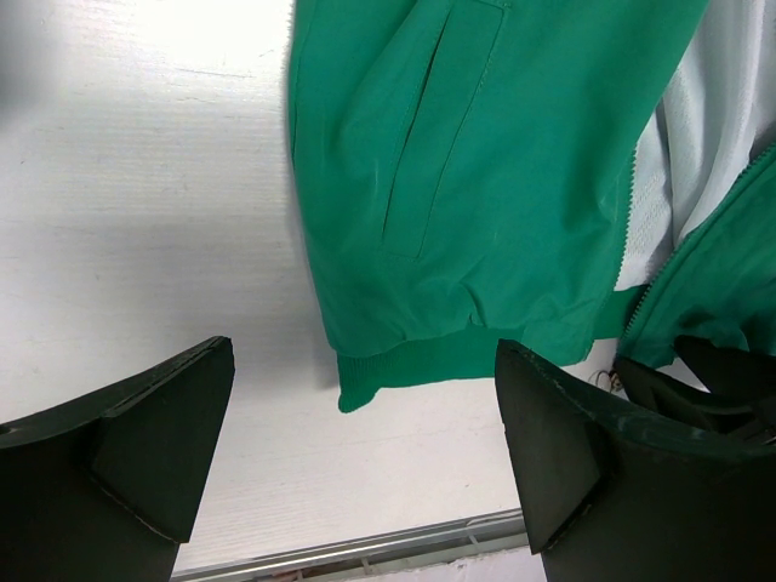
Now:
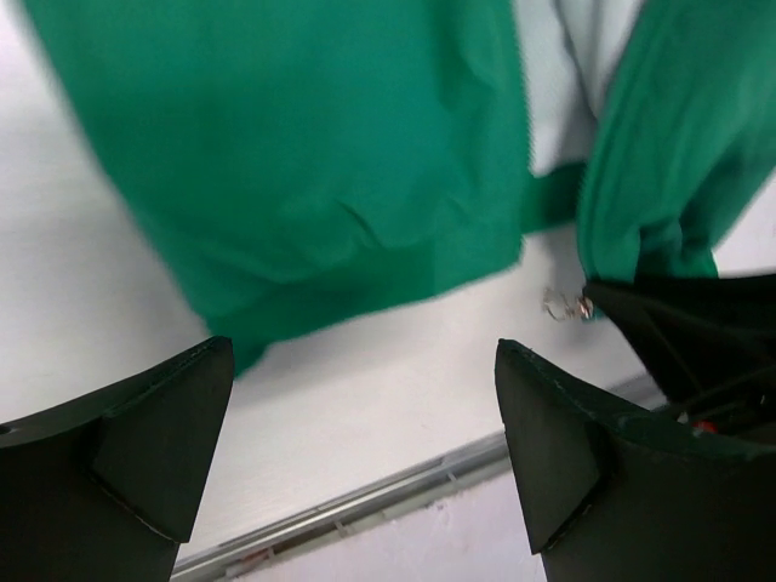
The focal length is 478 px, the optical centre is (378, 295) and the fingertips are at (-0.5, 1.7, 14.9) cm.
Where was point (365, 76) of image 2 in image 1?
[511, 195]
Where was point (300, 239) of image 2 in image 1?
[428, 307]
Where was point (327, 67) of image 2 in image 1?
[485, 183]
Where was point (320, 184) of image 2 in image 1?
[455, 268]
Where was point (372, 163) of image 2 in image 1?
[498, 259]
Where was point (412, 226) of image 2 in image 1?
[512, 314]
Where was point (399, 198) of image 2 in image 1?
[509, 290]
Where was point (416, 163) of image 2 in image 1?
[530, 265]
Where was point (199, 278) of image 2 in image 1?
[347, 322]
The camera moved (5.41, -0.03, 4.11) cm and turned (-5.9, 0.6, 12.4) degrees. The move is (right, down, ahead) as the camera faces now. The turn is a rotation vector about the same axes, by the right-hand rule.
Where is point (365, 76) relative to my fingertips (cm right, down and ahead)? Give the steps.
Same point in image 1: (511, 195)
Lens distortion: small
Without the rotation = (511, 195) rotated by (5.9, -0.6, -12.4) degrees = (479, 116)
Parallax in x = 479 - 365 = 114 px
Pixels from centre = 479 - 378 = 101 px
Depth = (focal length * move right - pixels from centre * move ahead) / parallax = (478 * 5.41 - 101 * 4.11) / 114 = (2585.98 - 415.11) / 114 = 2170.87 / 114 = 19.0 cm
Right of the camera = (x - centre x) * depth / focal length = (365 - 378) * 19.0 / 478 = -0.5 cm
Down from the camera = (y - centre y) * depth / focal length = (76 - 295) * 19.0 / 478 = -8.7 cm
Offset = (right, down, depth) - fingertips = (-0.5, -8.7, 19.0) - (-0.5, 1.7, 14.9) = (0.0, -10.4, 4.1) cm
Between the fingers? no
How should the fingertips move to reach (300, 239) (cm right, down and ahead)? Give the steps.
Same point in image 1: (428, 307)
Lens distortion: small
Without the rotation = (428, 307) rotated by (5.9, -0.6, -12.4) degrees = (419, 248)
Parallax in x = 419 - 300 = 119 px
Pixels from centre = 419 - 378 = 41 px
Depth = (focal length * move right - pixels from centre * move ahead) / parallax = (478 * 5.41 - 41 * 4.11) / 119 = (2585.98 - 168.51) / 119 = 2417.47 / 119 = 20.3 cm
Right of the camera = (x - centre x) * depth / focal length = (300 - 378) * 20.3 / 478 = -3.3 cm
Down from the camera = (y - centre y) * depth / focal length = (239 - 295) * 20.3 / 478 = -2.4 cm
Offset = (right, down, depth) - fingertips = (-3.3, -2.4, 20.3) - (-0.5, 1.7, 14.9) = (-2.8, -4.1, 5.4) cm
Between the fingers? no
